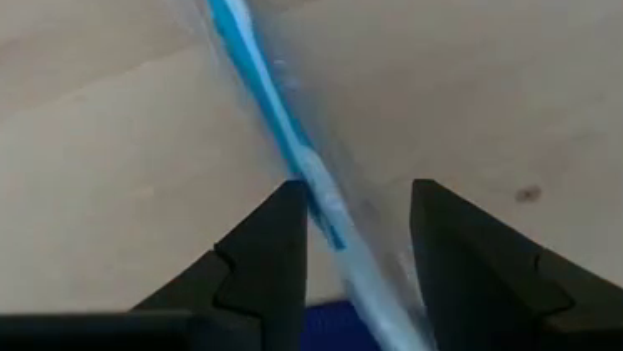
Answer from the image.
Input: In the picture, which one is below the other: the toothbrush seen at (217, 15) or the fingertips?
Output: the fingertips
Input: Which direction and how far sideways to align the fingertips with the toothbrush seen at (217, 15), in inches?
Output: left: 1.1 inches
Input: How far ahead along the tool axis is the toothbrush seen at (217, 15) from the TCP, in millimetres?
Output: 8 millimetres
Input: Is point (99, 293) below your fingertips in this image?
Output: yes
